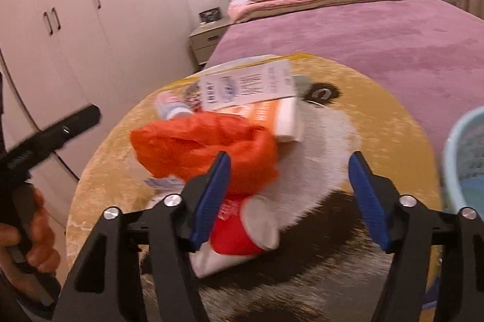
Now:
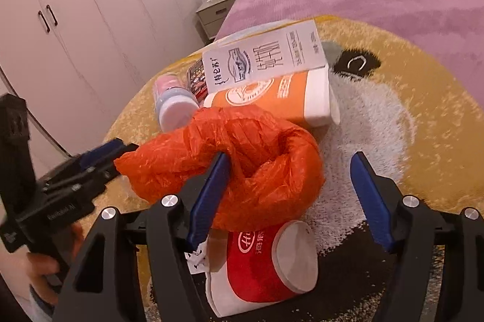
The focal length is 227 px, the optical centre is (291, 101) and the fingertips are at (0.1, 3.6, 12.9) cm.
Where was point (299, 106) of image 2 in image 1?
[271, 126]
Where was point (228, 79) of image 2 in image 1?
[219, 100]
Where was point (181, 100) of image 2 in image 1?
[184, 111]
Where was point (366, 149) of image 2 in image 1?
[319, 158]
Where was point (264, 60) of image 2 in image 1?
[248, 88]
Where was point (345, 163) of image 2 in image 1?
[303, 167]
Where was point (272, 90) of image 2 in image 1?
[252, 112]
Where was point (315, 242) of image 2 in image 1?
[277, 219]
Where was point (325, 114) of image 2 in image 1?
[290, 134]
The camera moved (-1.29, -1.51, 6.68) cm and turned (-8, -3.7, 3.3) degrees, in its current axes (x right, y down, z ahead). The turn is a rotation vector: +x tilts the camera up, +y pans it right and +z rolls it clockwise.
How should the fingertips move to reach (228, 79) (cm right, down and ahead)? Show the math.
Same point in image 1: (219, 100)
Lens distortion: small
Without the rotation = (219, 100) rotated by (8, 3.7, -3.3) degrees = (233, 72)
Parallax in y = 72 − 79 = -7 px, too small to triangulate
Depth ≈ 23.5 cm
Right of the camera ≈ -6.8 cm
Down from the camera ≈ -2.4 cm
Offset = (right, down, depth) − fingertips = (-6.8, -2.4, 23.5) − (0.1, 3.6, 12.9) = (-6.9, -6.0, 10.6) cm
Between the fingers? no
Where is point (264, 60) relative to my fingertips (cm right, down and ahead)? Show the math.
Same point in image 1: (248, 88)
Lens distortion: small
Without the rotation = (248, 88) rotated by (8, 3.7, -3.3) degrees = (261, 58)
Parallax in x = 261 − 264 = -3 px, too small to triangulate
Depth ≈ 23.3 cm
Right of the camera = (x − centre x) × depth / focal length = (264 − 291) × 23.3 / 227 = -2.8 cm
Down from the camera = (y − centre y) × depth / focal length = (60 − 101) × 23.3 / 227 = -4.2 cm
Offset = (right, down, depth) − fingertips = (-2.8, -4.2, 23.3) − (0.1, 3.6, 12.9) = (-2.9, -7.8, 10.4) cm
Between the fingers? no
